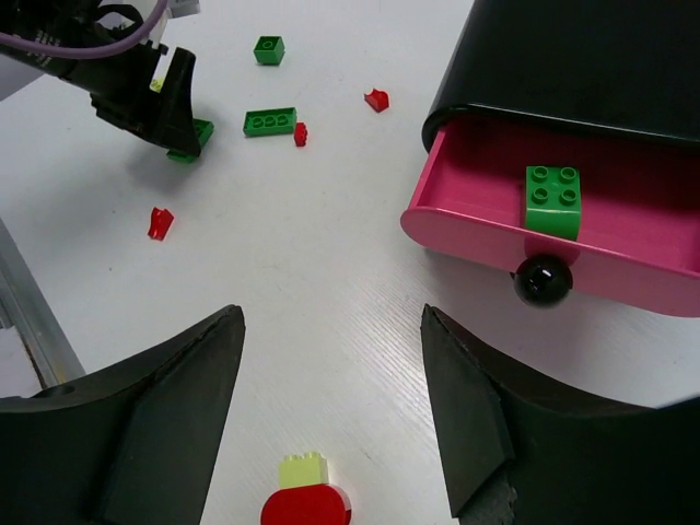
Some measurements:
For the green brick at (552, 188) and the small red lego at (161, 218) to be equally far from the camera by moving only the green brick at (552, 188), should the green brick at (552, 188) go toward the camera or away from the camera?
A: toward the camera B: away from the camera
B
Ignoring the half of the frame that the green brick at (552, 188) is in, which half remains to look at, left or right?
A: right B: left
B
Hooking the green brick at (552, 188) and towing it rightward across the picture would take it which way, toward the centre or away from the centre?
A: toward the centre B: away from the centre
B
